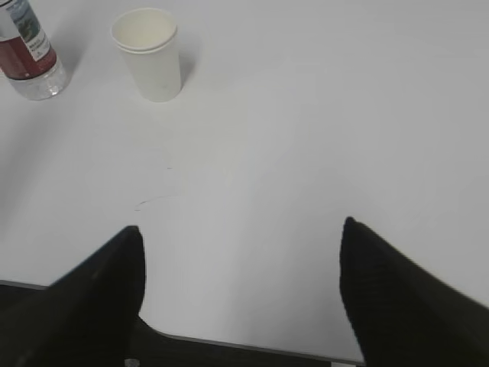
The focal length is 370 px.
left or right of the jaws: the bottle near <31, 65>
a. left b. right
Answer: a
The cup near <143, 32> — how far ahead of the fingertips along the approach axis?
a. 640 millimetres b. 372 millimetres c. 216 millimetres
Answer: b
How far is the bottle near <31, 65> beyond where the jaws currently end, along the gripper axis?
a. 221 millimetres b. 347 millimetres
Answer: b
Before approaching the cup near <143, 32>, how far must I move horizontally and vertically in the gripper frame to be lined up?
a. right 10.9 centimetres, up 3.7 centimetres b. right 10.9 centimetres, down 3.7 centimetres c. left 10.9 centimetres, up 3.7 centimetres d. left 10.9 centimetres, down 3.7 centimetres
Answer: c
